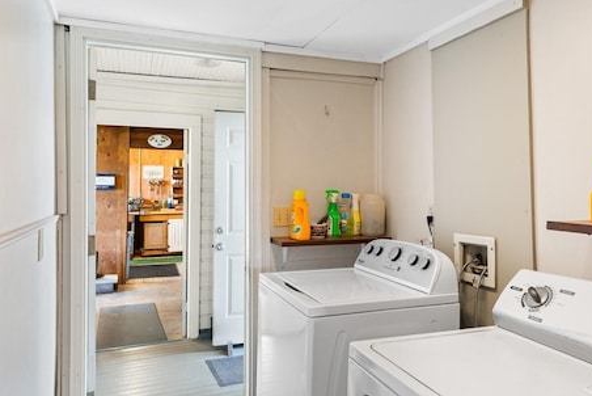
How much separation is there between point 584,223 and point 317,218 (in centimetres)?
164

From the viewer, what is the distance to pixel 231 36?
8.29 feet

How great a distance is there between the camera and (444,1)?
1952 millimetres

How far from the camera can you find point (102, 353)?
4018mm

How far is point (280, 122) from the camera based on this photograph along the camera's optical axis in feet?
8.92

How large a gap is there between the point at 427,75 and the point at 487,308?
124 centimetres

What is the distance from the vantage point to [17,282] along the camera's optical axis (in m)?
1.50

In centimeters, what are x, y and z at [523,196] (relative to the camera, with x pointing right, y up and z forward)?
(92, 1, 177)

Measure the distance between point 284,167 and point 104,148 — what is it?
529 cm

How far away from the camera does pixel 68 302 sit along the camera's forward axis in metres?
2.35

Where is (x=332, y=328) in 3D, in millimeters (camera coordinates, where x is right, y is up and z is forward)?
(140, -494, 1731)

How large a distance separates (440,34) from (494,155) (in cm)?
73

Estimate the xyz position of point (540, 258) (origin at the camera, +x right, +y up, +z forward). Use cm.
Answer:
(95, -24, 170)

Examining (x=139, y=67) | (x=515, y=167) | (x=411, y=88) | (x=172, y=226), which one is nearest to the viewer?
(x=515, y=167)

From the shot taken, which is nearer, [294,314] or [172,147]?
[294,314]

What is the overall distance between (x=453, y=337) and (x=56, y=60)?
7.11 ft

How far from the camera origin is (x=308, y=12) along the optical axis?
214 centimetres

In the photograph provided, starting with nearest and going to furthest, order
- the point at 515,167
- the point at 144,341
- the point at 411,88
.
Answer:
1. the point at 515,167
2. the point at 411,88
3. the point at 144,341

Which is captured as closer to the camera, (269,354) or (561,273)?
(561,273)

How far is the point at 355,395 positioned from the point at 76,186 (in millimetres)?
1730

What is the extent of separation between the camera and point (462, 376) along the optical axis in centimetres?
113

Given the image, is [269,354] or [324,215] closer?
[269,354]

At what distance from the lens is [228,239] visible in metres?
4.07
